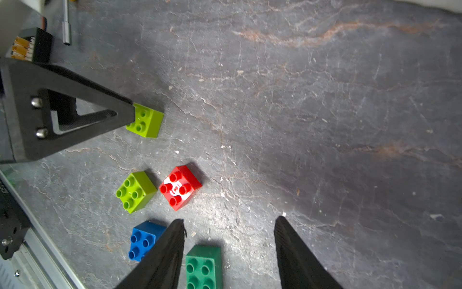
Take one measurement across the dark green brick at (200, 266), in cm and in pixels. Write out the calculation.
Physical size: about 3.6 cm
Opposite edges: (185, 267), (222, 266)
Size in pixels = sqrt((222 - 185)^2 + (267 - 266)^2) = 37 px
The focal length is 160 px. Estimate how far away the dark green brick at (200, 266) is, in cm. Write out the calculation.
Distance from the camera = focal length * physical size / size in pixels = 160 * 3.6 / 37 = 15.6 cm
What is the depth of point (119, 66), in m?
0.23
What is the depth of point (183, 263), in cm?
18.4
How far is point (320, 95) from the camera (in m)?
0.16
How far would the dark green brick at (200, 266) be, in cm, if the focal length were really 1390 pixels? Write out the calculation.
Distance from the camera = focal length * physical size / size in pixels = 1390 * 3.6 / 37 = 135.2 cm
